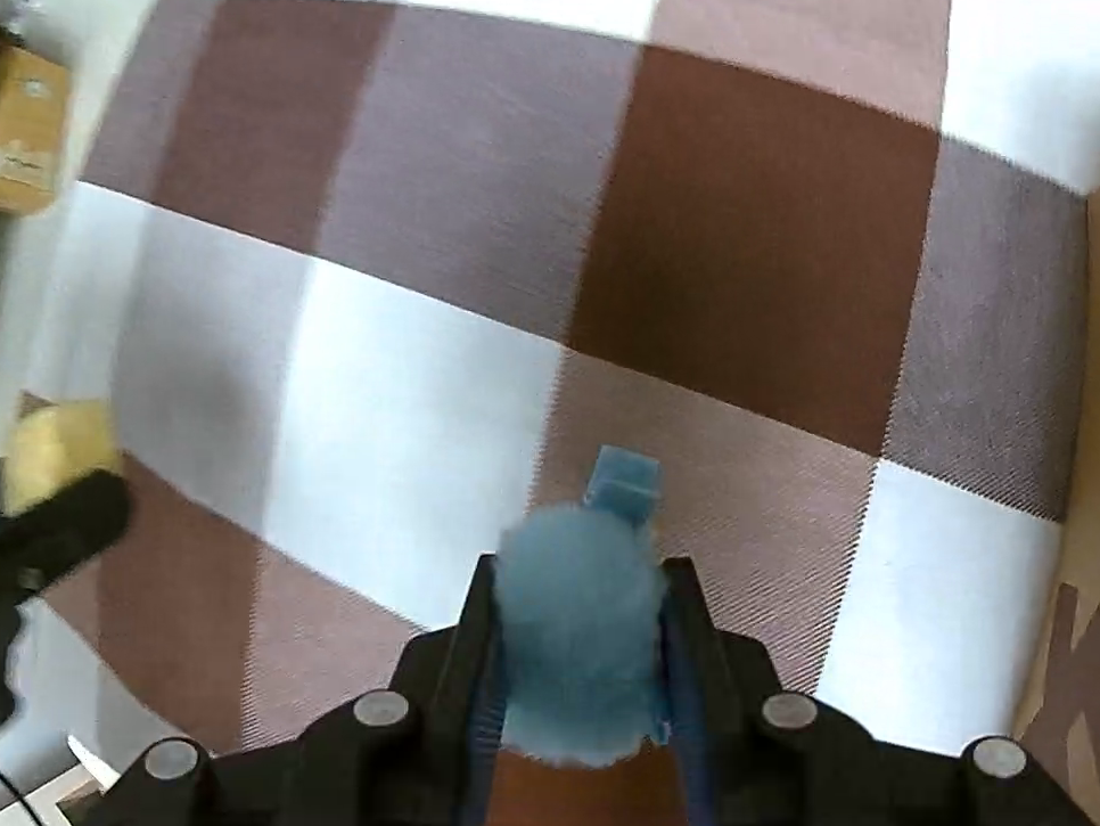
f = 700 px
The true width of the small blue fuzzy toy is 0.026 m.
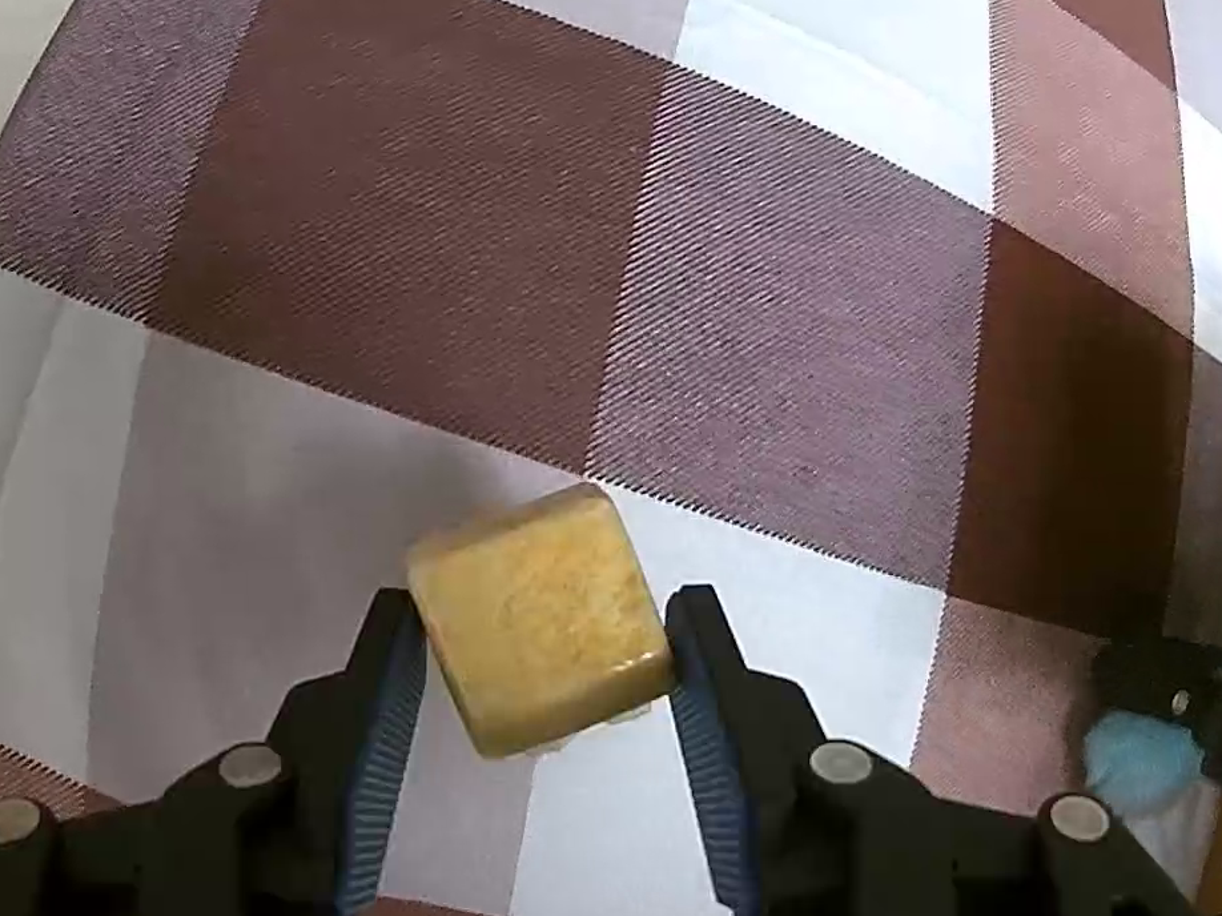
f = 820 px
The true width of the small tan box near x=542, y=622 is 0.031 m.
